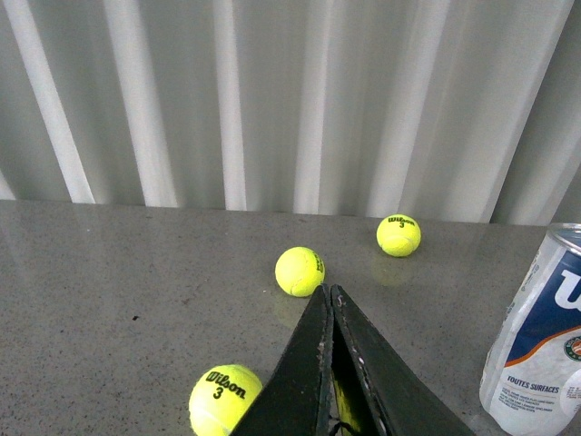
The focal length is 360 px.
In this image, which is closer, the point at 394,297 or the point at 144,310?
the point at 144,310

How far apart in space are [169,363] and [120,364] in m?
0.052

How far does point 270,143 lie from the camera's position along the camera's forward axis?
642 millimetres

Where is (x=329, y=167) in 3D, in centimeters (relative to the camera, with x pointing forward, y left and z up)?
(64.8, -7.1, 9.9)

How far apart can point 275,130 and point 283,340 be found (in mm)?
361

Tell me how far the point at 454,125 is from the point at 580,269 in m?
0.422

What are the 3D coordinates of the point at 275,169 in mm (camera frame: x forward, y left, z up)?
(672, 27, 100)

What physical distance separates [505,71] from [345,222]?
35.5 cm

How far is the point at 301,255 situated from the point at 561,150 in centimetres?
50.7

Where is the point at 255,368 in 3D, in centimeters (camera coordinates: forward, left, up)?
(39.4, 3.8, -15.8)

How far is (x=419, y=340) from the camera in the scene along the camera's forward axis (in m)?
0.445

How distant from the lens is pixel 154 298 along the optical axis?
478mm

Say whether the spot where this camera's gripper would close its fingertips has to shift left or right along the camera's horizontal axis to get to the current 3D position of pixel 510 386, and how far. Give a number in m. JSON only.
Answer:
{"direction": "right", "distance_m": 0.187}

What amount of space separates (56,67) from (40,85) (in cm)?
4.4

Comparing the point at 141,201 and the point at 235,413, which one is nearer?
the point at 235,413

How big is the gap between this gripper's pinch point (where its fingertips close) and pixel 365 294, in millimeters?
427

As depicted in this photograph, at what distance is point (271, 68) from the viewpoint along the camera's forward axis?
569 millimetres

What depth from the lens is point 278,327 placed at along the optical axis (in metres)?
0.446

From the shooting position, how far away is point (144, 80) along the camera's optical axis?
1.836 feet

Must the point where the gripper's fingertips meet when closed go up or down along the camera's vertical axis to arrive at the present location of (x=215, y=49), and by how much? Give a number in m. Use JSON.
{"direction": "up", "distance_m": 0.284}

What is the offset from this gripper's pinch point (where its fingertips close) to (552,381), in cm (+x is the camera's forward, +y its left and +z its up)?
(20.2, -21.3, -11.2)

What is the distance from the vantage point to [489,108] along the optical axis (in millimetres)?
594

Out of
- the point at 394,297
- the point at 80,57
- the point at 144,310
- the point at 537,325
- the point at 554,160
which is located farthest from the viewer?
the point at 554,160

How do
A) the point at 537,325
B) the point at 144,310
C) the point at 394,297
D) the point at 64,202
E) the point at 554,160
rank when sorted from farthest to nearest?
the point at 64,202 > the point at 554,160 > the point at 394,297 > the point at 144,310 > the point at 537,325

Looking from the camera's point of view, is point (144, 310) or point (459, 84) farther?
point (459, 84)

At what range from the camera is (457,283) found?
0.545m

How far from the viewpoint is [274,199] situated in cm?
70.9
